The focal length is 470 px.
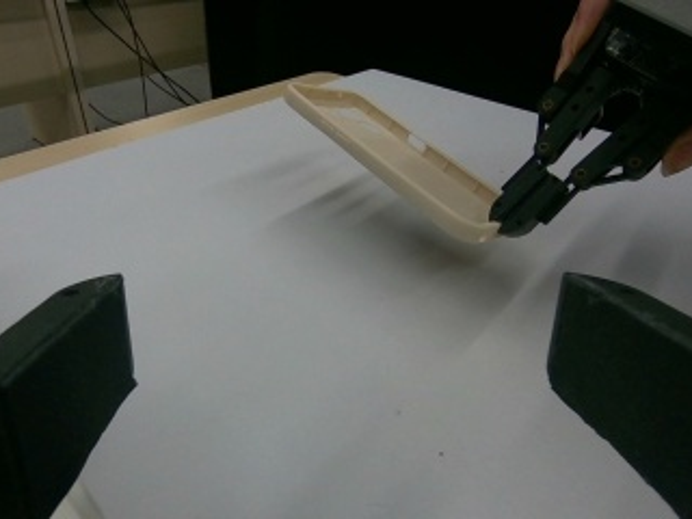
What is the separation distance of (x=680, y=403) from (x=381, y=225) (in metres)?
0.287

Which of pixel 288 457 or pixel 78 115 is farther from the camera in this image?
pixel 78 115

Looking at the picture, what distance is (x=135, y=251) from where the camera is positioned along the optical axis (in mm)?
302

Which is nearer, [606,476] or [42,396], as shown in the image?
[42,396]

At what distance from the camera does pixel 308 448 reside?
20.4 cm

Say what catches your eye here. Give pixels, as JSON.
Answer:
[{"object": "case", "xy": [396, 156]}]

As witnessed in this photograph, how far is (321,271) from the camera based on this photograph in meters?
0.305

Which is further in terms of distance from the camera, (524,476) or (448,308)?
(448,308)

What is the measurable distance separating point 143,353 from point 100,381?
17.1 centimetres

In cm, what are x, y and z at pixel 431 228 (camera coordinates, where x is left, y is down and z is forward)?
(-6.3, -2.4, 36.1)

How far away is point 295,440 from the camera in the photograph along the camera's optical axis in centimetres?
20.7

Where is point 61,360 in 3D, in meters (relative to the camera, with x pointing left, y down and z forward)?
(0.043, 0.015, 0.067)

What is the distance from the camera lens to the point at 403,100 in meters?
0.580

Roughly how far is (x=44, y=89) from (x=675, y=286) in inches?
64.34

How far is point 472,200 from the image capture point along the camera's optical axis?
311 mm

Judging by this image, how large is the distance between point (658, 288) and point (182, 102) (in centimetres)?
174.9

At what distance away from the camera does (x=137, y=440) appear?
0.645ft

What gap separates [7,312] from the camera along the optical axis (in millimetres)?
246
